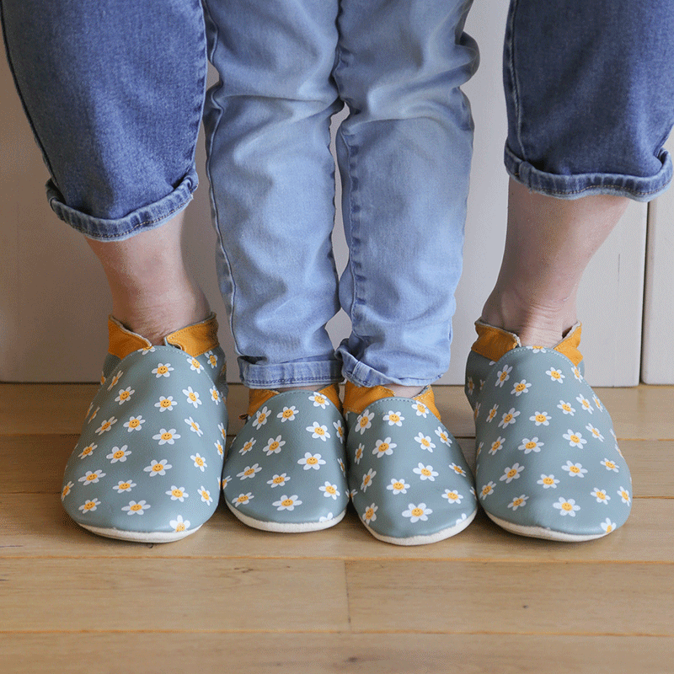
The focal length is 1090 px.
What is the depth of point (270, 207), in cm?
77.4
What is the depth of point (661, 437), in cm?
91.1
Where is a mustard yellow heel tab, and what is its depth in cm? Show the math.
Position in the image: (510, 340)
Edge pixels: (475, 340), (579, 345)
Size in pixels = √((579 − 475)² + (345 − 340)²) = 104 px
Real size ≈ 8.1 cm
Depth = focal length × real size / size in pixels = 1090 × 8.1 / 104 = 84.9 cm
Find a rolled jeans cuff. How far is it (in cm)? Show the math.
Position in the image: (128, 220)
Edge pixels: (62, 220), (190, 200)
Size in pixels = √((190 − 62)² + (220 − 200)²) = 130 px
Real size ≈ 8.6 cm
Depth = focal length × real size / size in pixels = 1090 × 8.6 / 130 = 72.1 cm
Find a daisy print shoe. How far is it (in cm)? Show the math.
Position in the image: (152, 438)
Edge pixels: (121, 537), (187, 327)
Size in pixels = √((187 − 121)² + (537 − 327)²) = 220 px
Real size ≈ 15.4 cm
Depth = focal length × real size / size in pixels = 1090 × 15.4 / 220 = 76.3 cm
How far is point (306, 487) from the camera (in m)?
0.747
